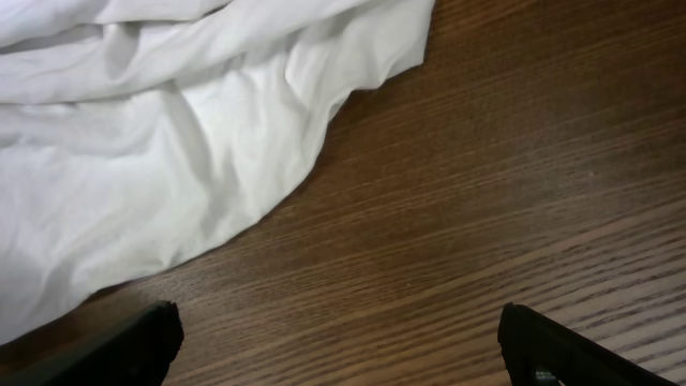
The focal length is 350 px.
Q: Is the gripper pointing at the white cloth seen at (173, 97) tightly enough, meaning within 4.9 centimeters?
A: no
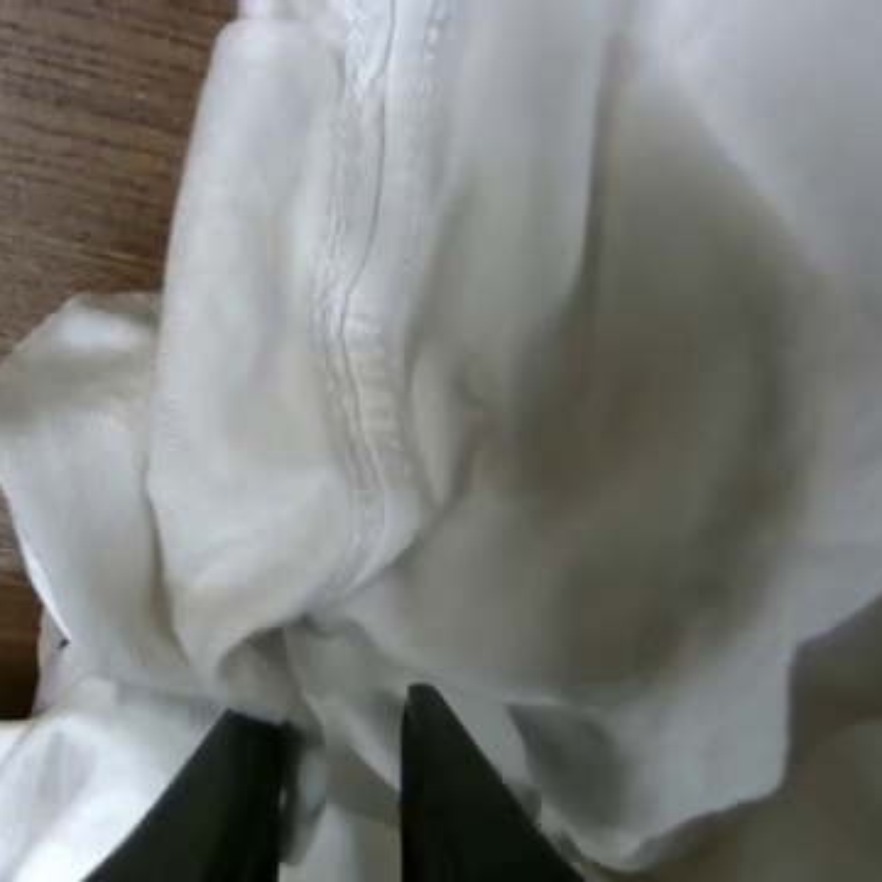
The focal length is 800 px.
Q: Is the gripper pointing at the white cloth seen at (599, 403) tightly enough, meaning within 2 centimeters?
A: no
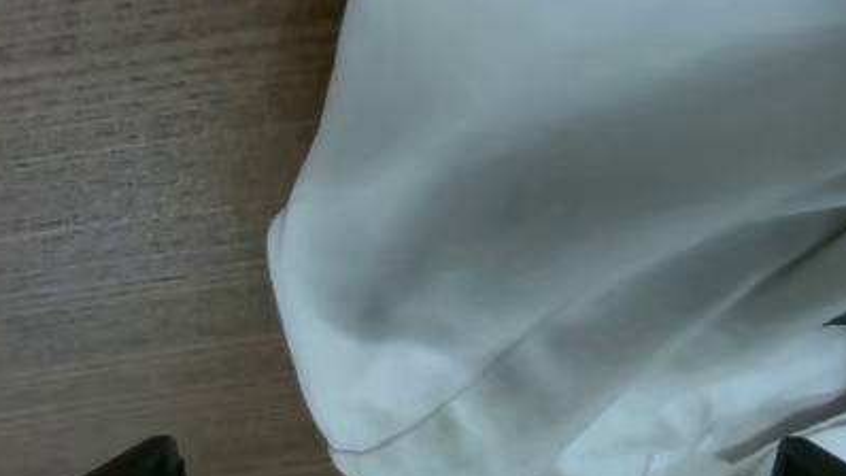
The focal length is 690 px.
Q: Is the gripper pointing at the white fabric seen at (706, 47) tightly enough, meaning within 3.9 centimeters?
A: no
